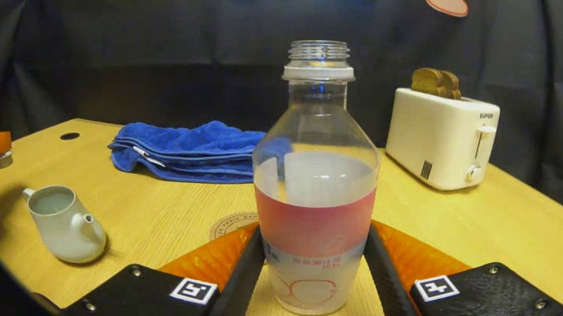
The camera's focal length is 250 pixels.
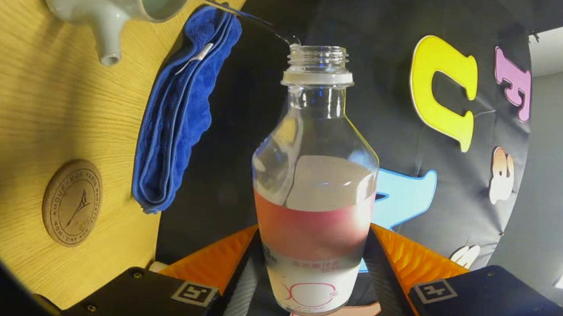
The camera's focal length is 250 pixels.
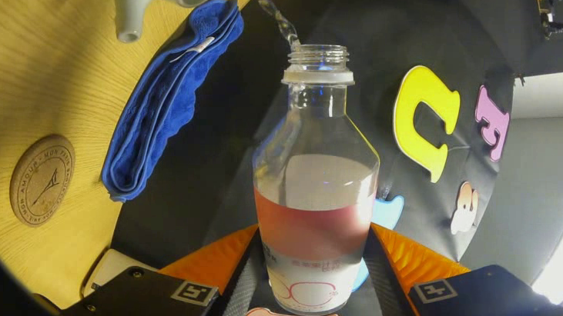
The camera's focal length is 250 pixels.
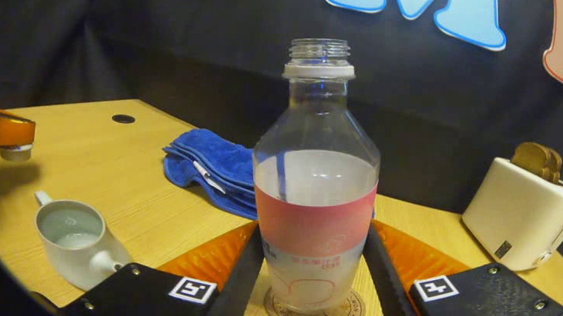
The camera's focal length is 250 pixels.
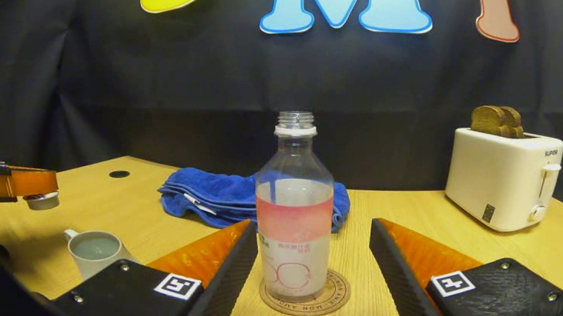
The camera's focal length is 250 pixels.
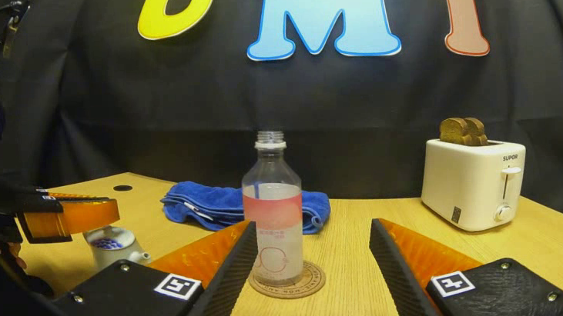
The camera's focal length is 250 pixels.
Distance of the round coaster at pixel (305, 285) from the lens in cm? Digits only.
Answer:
24.8
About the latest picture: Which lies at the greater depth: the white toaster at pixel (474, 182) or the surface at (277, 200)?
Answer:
white toaster at pixel (474, 182)
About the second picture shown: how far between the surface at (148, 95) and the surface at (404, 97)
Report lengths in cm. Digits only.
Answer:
57.7
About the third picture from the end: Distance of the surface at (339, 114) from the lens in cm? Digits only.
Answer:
9.5
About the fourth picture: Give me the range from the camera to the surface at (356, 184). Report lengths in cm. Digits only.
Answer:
9.3
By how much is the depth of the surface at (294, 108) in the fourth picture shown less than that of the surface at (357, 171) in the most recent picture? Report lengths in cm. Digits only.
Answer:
43.9
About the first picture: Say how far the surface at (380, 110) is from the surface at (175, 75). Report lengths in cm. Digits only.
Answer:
47.0
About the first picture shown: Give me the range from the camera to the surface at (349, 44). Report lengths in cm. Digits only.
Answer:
44.1
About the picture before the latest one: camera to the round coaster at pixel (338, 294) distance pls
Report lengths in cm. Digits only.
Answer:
20.7
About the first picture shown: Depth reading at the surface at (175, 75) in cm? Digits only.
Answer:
50.0
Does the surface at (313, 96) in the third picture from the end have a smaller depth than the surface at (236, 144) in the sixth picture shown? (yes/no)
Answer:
Yes
